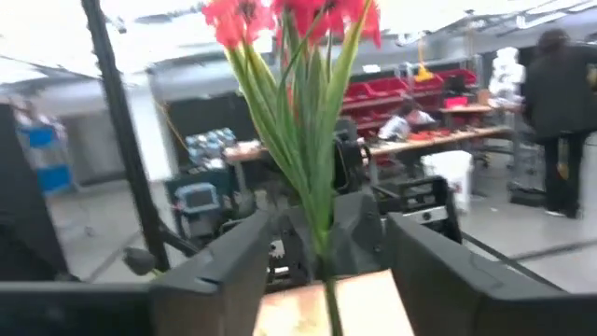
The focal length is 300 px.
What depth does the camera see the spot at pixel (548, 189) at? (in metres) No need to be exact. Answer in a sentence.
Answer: I'd say 2.8 metres.
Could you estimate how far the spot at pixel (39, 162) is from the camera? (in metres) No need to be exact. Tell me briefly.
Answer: Approximately 3.6 metres.
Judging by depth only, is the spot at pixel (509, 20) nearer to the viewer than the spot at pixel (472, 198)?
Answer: No
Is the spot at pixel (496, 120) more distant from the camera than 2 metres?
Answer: Yes
